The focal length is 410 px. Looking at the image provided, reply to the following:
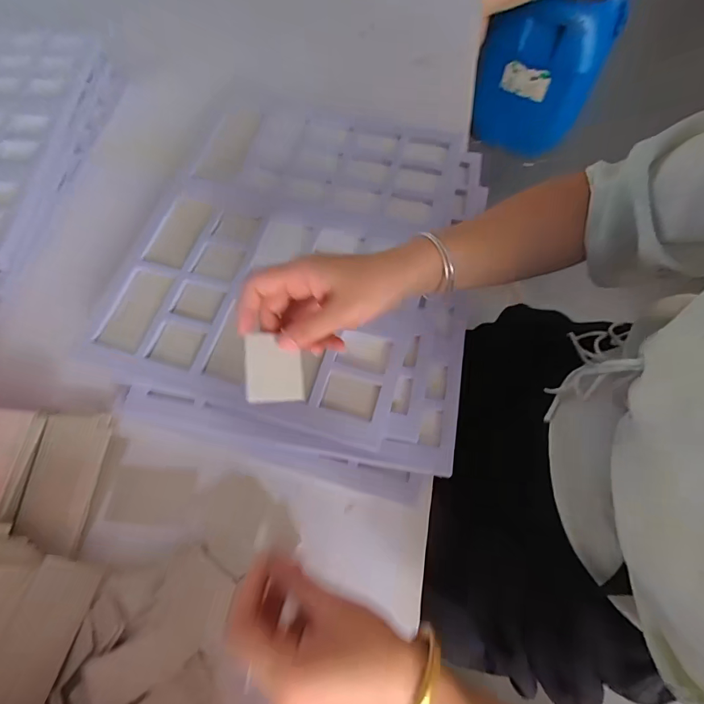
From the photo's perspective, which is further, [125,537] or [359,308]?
[125,537]

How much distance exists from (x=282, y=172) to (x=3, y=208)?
1.154 feet

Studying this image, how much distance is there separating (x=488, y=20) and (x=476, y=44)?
0.224 feet

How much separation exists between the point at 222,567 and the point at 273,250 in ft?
1.108

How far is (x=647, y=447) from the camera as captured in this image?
0.910 ft

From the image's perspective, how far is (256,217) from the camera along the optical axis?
0.518m

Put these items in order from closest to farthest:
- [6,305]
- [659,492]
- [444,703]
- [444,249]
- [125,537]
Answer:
[444,703] < [659,492] < [444,249] < [125,537] < [6,305]

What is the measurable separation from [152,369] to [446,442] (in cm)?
31.5

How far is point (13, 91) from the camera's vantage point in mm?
605

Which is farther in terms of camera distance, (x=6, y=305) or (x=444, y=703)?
(x=6, y=305)

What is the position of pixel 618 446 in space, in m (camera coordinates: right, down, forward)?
(0.203, 0.072, 0.314)

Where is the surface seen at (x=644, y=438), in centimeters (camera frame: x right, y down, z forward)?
(20.0, 5.9, 28.2)

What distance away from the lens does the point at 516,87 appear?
1.306m

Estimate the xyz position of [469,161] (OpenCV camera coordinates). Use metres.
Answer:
(0.159, -0.257, 0.556)

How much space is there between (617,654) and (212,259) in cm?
57.2

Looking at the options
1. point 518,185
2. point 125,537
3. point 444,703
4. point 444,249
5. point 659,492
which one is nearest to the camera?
point 444,703

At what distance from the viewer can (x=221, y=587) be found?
38.0 cm

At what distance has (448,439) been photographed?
1.362 feet

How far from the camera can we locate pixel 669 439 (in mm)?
258

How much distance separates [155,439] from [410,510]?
27.8cm

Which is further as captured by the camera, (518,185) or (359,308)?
(518,185)

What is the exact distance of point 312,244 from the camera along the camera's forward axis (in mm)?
496

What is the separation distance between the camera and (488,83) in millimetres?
1294
